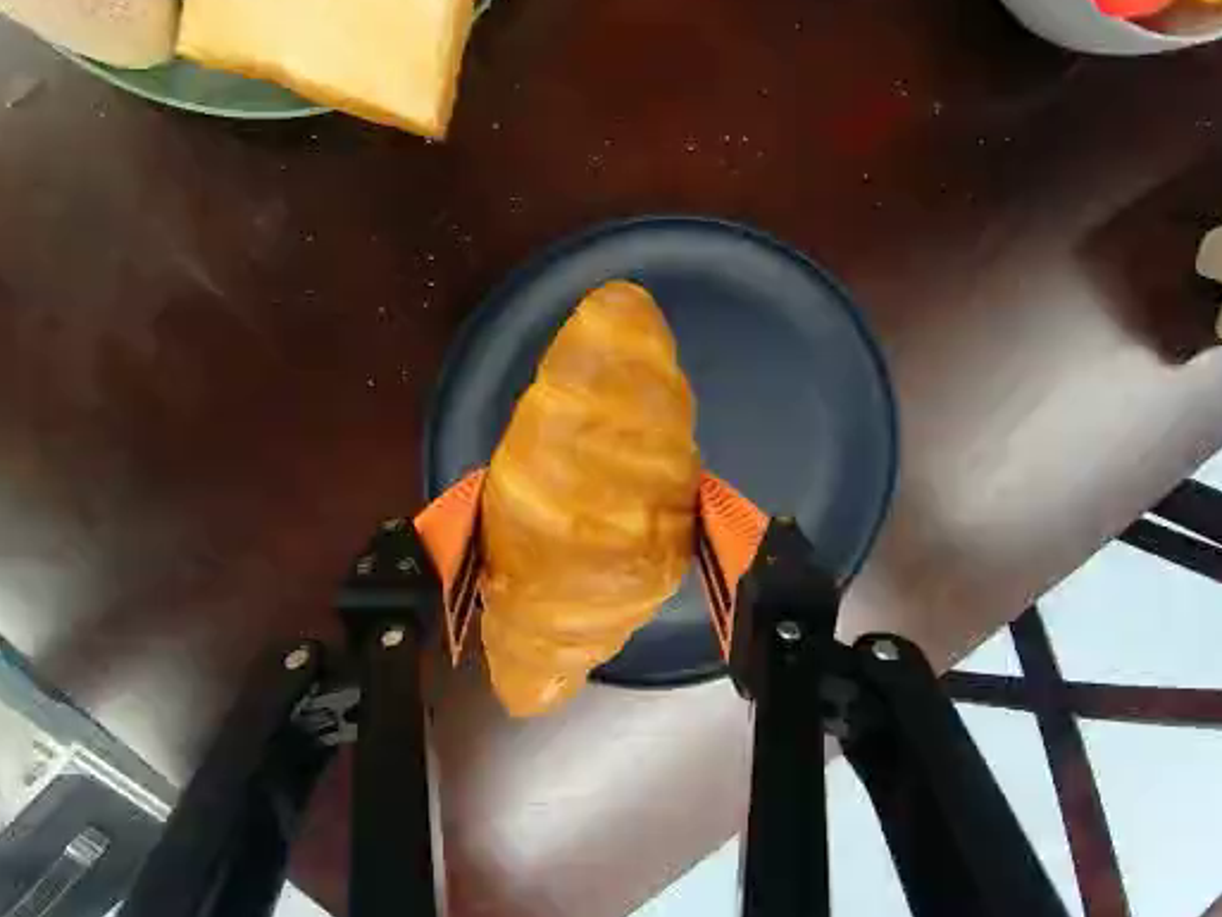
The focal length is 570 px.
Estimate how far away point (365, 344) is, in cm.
28.9
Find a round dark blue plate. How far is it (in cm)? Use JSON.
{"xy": [782, 360], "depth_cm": 31.2}
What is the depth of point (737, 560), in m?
0.146
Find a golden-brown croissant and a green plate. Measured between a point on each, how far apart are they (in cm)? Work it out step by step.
Golden-brown croissant: pixel (591, 489), depth ≈ 15.7 cm
Green plate: pixel (177, 84), depth ≈ 24.9 cm
Gap in the image plane ≈ 24.8 cm
Depth gap = 24.9 - 15.7 = 9.2 cm
Distance = √(gap in the image plane² + depth gap²) = √(24.8² + 9.2²) = 26.5 cm
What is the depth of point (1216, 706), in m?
0.414
